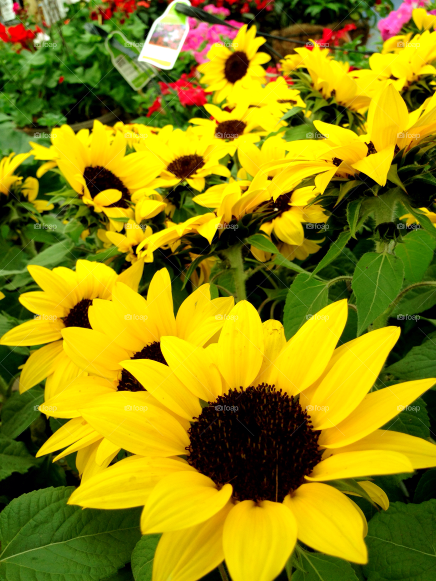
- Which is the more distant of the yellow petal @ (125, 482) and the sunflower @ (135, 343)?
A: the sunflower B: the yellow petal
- A: the sunflower
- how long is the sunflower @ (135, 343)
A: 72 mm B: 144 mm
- B: 144 mm
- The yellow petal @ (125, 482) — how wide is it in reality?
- 21 mm
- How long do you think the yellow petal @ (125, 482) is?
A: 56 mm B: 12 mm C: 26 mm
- A: 56 mm
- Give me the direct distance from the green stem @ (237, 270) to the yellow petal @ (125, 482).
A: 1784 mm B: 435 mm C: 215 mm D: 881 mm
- C: 215 mm
